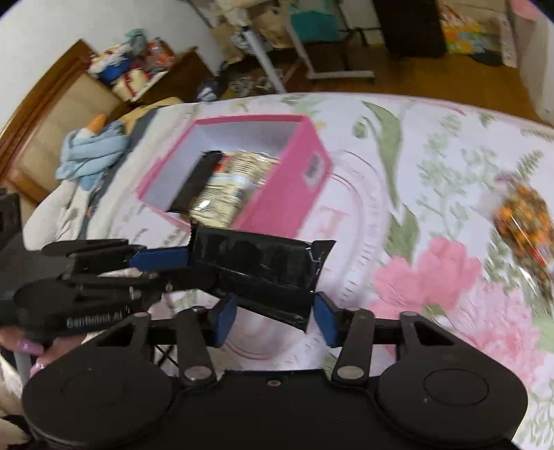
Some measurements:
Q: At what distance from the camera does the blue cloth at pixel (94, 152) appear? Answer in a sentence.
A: The blue cloth at pixel (94, 152) appears at a camera distance of 835 mm.
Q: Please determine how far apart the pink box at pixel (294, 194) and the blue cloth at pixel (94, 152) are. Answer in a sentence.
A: The real-world distance between the pink box at pixel (294, 194) and the blue cloth at pixel (94, 152) is approximately 959 mm.
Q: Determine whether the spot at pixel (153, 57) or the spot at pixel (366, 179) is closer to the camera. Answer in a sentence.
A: Comparing the spot at pixel (153, 57) and the spot at pixel (366, 179), the smaller distance from the camera belongs to the spot at pixel (366, 179).
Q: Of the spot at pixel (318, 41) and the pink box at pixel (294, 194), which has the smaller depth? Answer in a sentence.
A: Between the spot at pixel (318, 41) and the pink box at pixel (294, 194), the one more in the foreground is the pink box at pixel (294, 194).
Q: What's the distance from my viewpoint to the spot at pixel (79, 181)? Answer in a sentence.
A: The spot at pixel (79, 181) is at a depth of 862 mm.
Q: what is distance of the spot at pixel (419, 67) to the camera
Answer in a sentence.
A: Relative to the camera, the spot at pixel (419, 67) sits at a depth of 981 mm.
